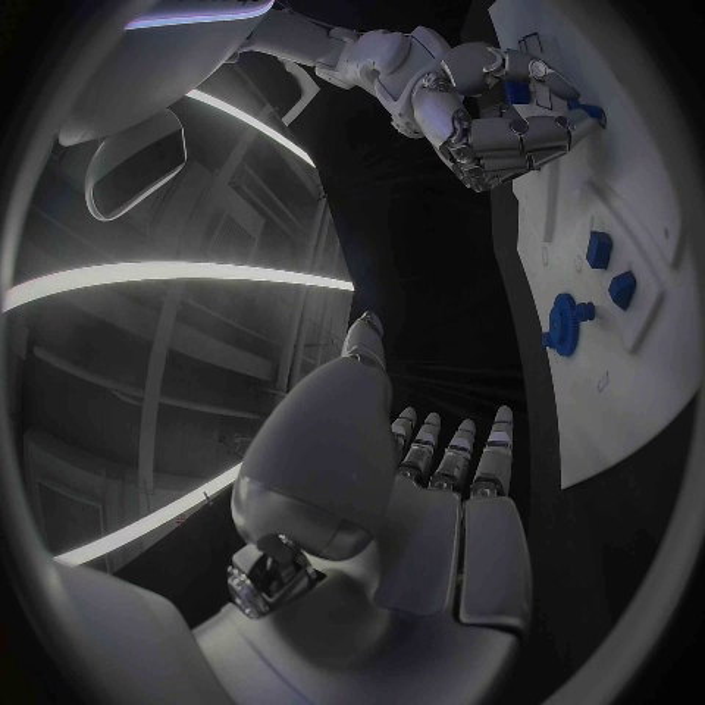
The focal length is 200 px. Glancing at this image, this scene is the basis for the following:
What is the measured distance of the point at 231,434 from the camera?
240.7cm

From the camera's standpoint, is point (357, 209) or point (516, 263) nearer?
point (516, 263)

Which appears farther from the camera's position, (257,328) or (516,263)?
(257,328)

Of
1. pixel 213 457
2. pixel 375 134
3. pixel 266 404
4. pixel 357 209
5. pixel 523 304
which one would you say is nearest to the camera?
pixel 523 304

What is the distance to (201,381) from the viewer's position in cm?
207.1

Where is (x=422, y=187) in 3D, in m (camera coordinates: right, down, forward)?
(0.409, -0.807, 1.015)

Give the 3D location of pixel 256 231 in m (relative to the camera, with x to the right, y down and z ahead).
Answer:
(-1.252, -1.221, 2.151)

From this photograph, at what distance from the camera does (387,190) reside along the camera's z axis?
115.6cm

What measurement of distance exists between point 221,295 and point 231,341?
0.506 m

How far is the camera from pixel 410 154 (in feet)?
3.112

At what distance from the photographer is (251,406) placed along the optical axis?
271.1 cm

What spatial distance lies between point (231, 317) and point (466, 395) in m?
2.687

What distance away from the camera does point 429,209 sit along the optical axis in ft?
3.478

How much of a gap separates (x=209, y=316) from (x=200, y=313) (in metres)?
0.118

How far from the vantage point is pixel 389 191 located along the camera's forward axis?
1148mm

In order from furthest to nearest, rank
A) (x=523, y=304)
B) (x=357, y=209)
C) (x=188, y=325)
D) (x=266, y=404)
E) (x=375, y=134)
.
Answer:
(x=266, y=404) > (x=188, y=325) > (x=357, y=209) > (x=375, y=134) > (x=523, y=304)

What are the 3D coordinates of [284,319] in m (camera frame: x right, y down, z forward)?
(-1.111, -0.406, 2.963)

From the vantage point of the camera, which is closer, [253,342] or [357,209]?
[357,209]

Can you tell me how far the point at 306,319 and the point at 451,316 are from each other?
2216mm

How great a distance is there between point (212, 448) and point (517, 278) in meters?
3.208

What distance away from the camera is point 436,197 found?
994mm

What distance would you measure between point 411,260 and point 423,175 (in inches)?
18.29

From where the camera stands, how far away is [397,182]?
3.574 feet
